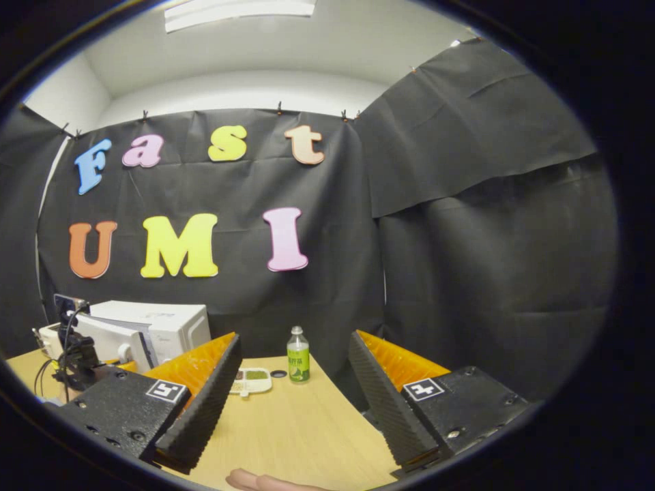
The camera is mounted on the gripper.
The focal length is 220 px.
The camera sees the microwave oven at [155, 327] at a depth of 34.6 centimeters.
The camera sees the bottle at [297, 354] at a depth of 51.8 centimeters.
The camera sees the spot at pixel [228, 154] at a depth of 87.7 centimeters.
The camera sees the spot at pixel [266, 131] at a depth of 96.9 centimeters.
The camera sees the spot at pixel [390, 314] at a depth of 91.7 centimeters.
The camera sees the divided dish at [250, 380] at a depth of 50.1 centimeters.
